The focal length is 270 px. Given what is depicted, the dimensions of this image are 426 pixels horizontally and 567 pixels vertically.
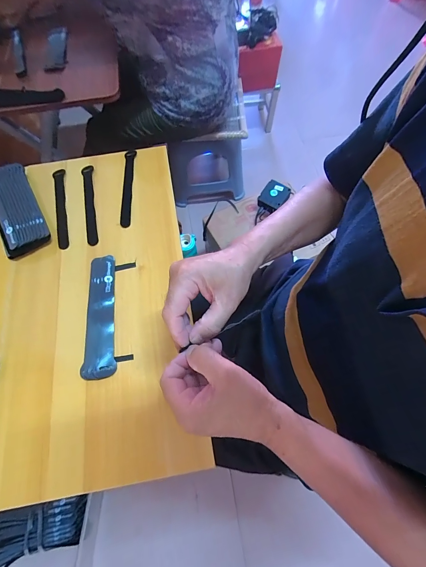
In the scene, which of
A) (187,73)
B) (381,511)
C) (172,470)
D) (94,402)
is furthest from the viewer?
(187,73)

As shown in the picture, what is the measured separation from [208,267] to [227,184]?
2.847ft

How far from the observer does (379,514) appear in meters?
0.234

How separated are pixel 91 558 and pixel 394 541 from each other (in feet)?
2.621

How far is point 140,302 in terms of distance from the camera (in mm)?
434

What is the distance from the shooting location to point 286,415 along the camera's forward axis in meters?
0.252

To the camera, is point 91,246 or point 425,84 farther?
point 91,246

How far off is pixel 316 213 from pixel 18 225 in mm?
497

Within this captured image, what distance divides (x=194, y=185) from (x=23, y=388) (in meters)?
0.870

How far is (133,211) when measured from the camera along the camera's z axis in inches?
19.84

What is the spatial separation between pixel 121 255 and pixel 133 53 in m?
0.571

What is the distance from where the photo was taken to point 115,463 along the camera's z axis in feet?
1.119

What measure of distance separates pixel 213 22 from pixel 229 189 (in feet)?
1.723

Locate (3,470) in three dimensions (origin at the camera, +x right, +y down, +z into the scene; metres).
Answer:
(-0.271, 0.243, 0.345)

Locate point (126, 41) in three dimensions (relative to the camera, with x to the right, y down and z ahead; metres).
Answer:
(-0.210, -0.588, 0.648)

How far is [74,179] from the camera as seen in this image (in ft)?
1.807

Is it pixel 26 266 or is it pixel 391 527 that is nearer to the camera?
pixel 391 527

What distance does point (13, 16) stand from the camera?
2.082 ft

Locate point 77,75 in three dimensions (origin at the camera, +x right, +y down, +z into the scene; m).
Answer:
(-0.328, -0.504, 0.646)

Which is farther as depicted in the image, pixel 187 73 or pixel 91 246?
pixel 187 73

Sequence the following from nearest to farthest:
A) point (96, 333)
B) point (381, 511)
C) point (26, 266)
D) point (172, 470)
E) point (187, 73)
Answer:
1. point (381, 511)
2. point (172, 470)
3. point (96, 333)
4. point (26, 266)
5. point (187, 73)

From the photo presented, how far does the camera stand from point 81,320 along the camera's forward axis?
0.421m

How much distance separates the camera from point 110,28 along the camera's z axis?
649 millimetres
